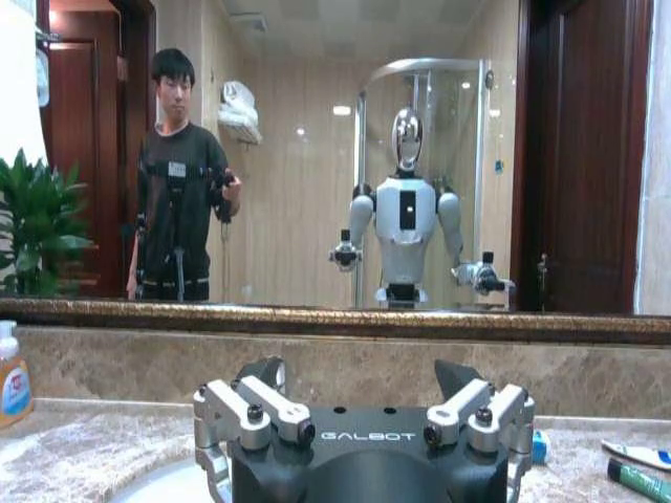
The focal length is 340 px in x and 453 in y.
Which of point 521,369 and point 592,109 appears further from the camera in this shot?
point 592,109

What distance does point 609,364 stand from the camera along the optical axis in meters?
0.750

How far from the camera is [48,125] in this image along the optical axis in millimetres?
1713

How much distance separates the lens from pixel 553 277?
5.325 feet

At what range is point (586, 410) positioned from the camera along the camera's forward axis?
2.462 ft

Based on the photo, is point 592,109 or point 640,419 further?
point 592,109

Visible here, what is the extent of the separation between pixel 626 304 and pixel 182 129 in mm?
1890

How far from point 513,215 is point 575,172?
33.7 centimetres

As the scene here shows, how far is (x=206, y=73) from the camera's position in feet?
6.576

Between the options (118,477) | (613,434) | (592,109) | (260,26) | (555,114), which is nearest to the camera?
(118,477)

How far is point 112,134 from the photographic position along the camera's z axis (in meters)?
1.733

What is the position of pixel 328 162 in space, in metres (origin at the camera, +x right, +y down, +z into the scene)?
(-0.095, -0.574, 2.824)

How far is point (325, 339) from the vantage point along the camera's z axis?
0.777 meters

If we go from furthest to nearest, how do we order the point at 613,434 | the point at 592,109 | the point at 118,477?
the point at 592,109 → the point at 613,434 → the point at 118,477

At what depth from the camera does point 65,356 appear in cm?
81.1

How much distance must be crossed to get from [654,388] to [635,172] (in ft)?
2.299

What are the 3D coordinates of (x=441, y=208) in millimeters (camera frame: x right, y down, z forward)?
(472, -162, 1567)

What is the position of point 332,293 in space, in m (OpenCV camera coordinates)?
(-0.058, 0.239, 2.745)

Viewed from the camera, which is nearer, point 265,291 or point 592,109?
point 592,109

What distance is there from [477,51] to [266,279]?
2038 millimetres

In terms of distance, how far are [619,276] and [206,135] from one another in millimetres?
1801

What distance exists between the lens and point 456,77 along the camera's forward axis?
2397 millimetres

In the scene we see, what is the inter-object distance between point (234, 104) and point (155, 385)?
5.762 feet
